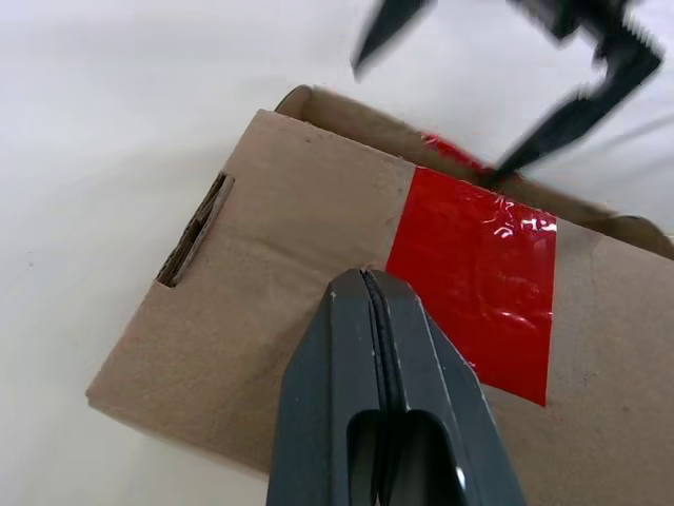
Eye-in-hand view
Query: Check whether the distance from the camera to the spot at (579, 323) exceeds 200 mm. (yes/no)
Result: no
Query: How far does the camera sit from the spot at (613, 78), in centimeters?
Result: 14.2 cm
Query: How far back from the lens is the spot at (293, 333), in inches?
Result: 3.7 in
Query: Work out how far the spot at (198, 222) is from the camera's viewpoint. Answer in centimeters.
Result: 10.1 cm
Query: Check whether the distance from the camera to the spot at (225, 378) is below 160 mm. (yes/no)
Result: yes
